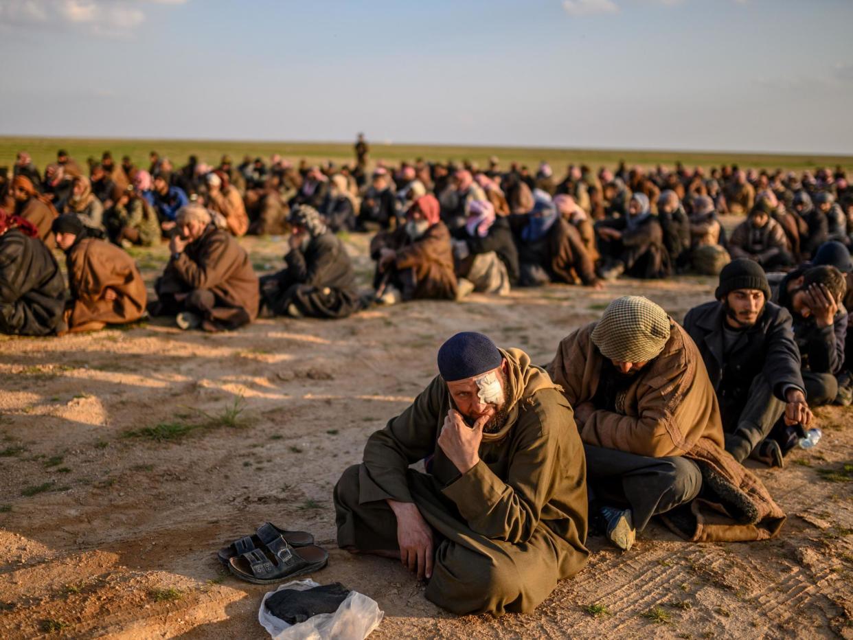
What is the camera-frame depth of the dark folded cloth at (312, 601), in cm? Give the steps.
Opposite edges: (263, 604), (349, 593)
Physical size across the view ≈ 34.4 cm
Size in pixels = sqrt((349 - 263)^2 + (604 - 593)^2) = 87 px
Focal length ≈ 750 px
Distance = focal length * physical size / size in pixels = 750 * 34.4 / 87 = 296.6 cm
